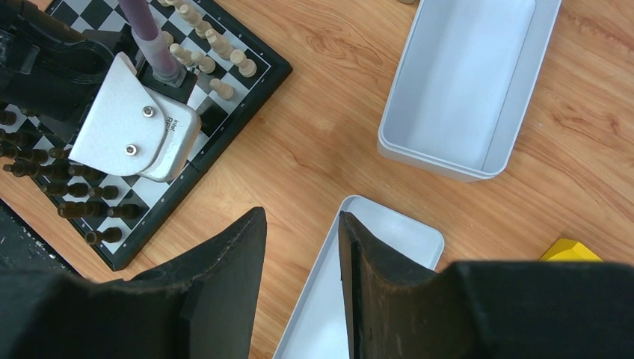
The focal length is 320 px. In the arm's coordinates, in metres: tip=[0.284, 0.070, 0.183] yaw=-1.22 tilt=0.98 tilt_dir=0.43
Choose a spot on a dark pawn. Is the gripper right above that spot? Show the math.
Dark pawn: pixel (111, 235)
Going straight down, the gripper lands at: (332, 213)
Error right in the picture ≈ -0.225 m
Error up in the picture ≈ -0.022 m
Picture right, in the arm's axes = (cos(yaw), sin(yaw)) = (cos(-1.22), sin(-1.22)) = (0.344, -0.939)
Picture up, in the arm's axes = (-sin(yaw), cos(yaw)) = (0.939, 0.344)
Move = error right * picture right + error up * picture up = -0.225 * (0.344, -0.939) + (-0.022) * (0.939, 0.344) = (-0.098, 0.204) m
Goal = tip + move = (0.284, 0.070) + (-0.098, 0.204) = (0.186, 0.274) m
Length of the move = sqrt((-0.098)^2 + 0.204^2) = 0.226 m
Lined up (within 0.02 m)? 0.226 >= 0.02, so no
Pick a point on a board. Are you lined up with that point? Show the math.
Board: pixel (225, 115)
Going straight down, the gripper lands at: (332, 213)
Error right in the picture ≈ -0.105 m
Error up in the picture ≈ 0.099 m
Picture right, in the arm's axes = (cos(yaw), sin(yaw)) = (cos(-1.22), sin(-1.22)) = (0.344, -0.939)
Picture up, in the arm's axes = (-sin(yaw), cos(yaw)) = (0.939, 0.344)
Move = error right * picture right + error up * picture up = -0.105 * (0.344, -0.939) + 0.099 * (0.939, 0.344) = (0.057, 0.133) m
Goal = tip + move = (0.284, 0.070) + (0.057, 0.133) = (0.341, 0.203) m
Length of the move = sqrt(0.057^2 + 0.133^2) = 0.145 m
Lined up (within 0.02 m)? 0.145 >= 0.02, so no
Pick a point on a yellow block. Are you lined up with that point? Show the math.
Yellow block: pixel (567, 250)
Going straight down, the gripper lands at: (332, 213)
Error right in the picture ≈ 0.196 m
Error up in the picture ≈ -0.032 m
Picture right, in the arm's axes = (cos(yaw), sin(yaw)) = (cos(-1.22), sin(-1.22)) = (0.344, -0.939)
Picture up, in the arm's axes = (-sin(yaw), cos(yaw)) = (0.939, 0.344)
Move = error right * picture right + error up * picture up = 0.196 * (0.344, -0.939) + (-0.032) * (0.939, 0.344) = (0.037, -0.195) m
Goal = tip + move = (0.284, 0.070) + (0.037, -0.195) = (0.321, -0.125) m
Length of the move = sqrt(0.037^2 + (-0.195)^2) = 0.198 m
Lined up (within 0.02 m)? 0.198 >= 0.02, so no
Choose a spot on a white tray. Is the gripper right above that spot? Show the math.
White tray: pixel (315, 334)
Going straight down, the gripper lands at: (332, 213)
Error right in the picture ≈ -0.017 m
Error up in the picture ≈ -0.117 m
Picture right, in the arm's axes = (cos(yaw), sin(yaw)) = (cos(-1.22), sin(-1.22)) = (0.344, -0.939)
Picture up, in the arm's axes = (-sin(yaw), cos(yaw)) = (0.939, 0.344)
Move = error right * picture right + error up * picture up = -0.017 * (0.344, -0.939) + (-0.117) * (0.939, 0.344) = (-0.116, -0.024) m
Goal = tip + move = (0.284, 0.070) + (-0.116, -0.024) = (0.168, 0.046) m
Length of the move = sqrt((-0.116)^2 + (-0.024)^2) = 0.118 m
Lined up (within 0.02 m)? 0.118 >= 0.02, so no
